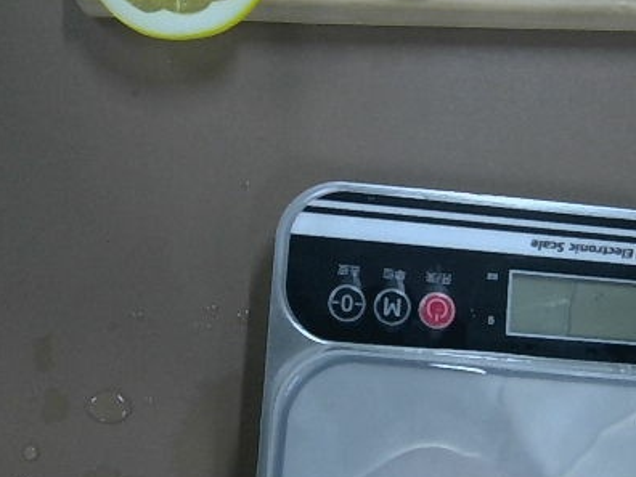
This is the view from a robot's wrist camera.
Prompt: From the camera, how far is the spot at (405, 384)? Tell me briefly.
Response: It's roughly 8.6 in from the lens.

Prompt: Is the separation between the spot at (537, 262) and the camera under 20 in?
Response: Yes

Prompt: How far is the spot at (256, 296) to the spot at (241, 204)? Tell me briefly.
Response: I get 1.2 in.

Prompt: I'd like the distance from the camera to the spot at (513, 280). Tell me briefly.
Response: Around 9.4 in.

